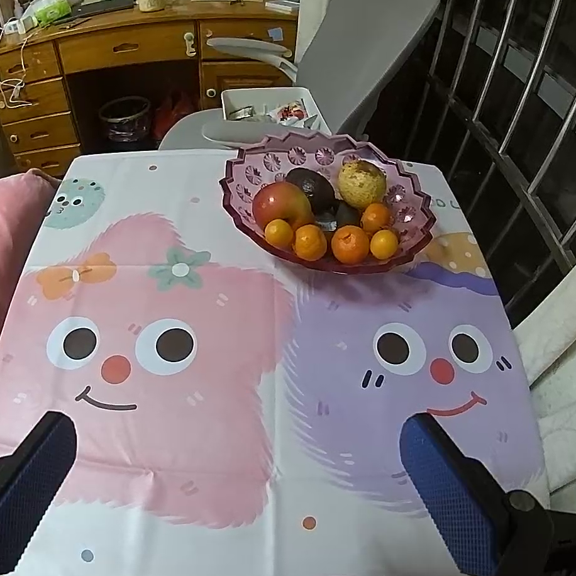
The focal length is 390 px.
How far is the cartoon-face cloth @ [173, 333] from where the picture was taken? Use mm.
424

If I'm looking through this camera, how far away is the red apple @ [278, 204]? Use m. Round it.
0.42

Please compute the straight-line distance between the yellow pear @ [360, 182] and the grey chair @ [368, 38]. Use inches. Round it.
17

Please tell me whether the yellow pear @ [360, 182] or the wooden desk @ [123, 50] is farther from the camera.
wooden desk

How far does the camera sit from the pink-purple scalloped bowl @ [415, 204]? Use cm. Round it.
46

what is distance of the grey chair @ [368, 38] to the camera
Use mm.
604

